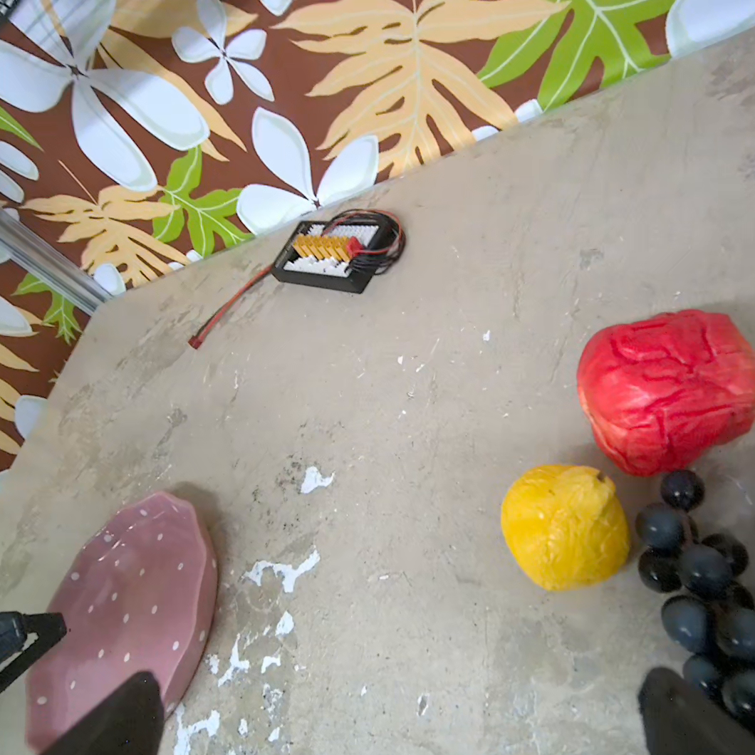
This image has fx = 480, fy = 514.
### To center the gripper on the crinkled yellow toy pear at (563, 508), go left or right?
Right.

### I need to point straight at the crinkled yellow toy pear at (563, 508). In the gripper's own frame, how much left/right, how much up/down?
Right: 7.2 centimetres, then down: 3.7 centimetres.

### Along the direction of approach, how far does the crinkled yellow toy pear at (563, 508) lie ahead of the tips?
11.3 centimetres.

